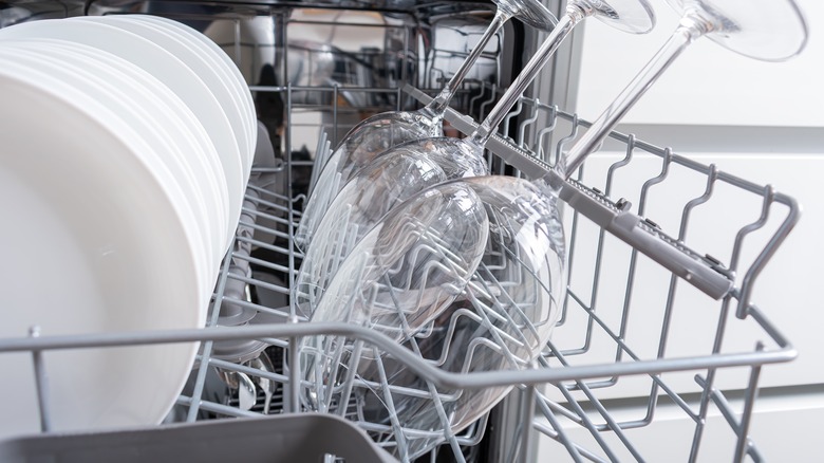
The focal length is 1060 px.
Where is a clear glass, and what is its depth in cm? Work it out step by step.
Pixel: (452, 307)
Edges: (342, 412), (547, 190)
Apparent size = √((547 - 342)² + (412 - 190)²) = 302 px
Physical size ≈ 11.0 cm
Distance = focal length · physical size / apparent size = 1060 · 11.0 / 302 = 38.6 cm
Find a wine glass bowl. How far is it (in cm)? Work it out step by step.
Pixel: (377, 203)
Edges: (293, 292), (460, 140)
Apparent size = √((460 - 293)² + (292 - 140)²) = 226 px
Physical size ≈ 9.5 cm
Distance = focal length · physical size / apparent size = 1060 · 9.5 / 226 = 44.6 cm
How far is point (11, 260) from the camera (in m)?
0.338
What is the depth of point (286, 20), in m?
0.607
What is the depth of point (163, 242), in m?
0.335
